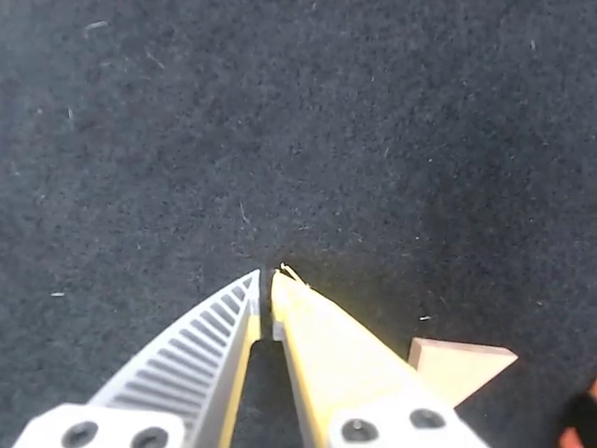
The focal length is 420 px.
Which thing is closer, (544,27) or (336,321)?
(336,321)

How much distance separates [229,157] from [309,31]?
1.69 inches

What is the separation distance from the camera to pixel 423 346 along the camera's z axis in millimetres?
135

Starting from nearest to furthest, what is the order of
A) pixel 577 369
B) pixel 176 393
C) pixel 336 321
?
pixel 176 393, pixel 336 321, pixel 577 369

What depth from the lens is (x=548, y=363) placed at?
0.489 ft

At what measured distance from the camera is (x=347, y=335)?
0.100 m

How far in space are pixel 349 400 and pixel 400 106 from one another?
8.7 cm

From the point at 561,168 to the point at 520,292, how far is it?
4.3cm

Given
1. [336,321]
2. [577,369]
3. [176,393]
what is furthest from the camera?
[577,369]

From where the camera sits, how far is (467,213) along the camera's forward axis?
137 mm

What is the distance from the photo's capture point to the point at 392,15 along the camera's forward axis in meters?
0.126

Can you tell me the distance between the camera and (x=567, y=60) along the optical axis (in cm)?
13.5

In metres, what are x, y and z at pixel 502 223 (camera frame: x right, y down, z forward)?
(0.070, 0.002, 0.139)

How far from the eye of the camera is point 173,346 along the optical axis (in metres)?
0.095

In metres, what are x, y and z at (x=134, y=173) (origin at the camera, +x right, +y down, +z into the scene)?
(-0.044, -0.013, 0.122)

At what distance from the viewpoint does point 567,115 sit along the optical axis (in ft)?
0.451

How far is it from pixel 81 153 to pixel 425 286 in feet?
0.368

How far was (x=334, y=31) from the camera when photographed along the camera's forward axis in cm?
12.4

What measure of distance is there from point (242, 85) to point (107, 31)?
3.9cm

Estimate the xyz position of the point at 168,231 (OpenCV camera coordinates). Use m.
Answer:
(-0.036, 0.004, 0.126)

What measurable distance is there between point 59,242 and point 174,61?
6.1cm

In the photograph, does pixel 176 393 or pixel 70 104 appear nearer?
pixel 176 393

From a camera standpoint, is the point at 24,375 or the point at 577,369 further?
the point at 577,369
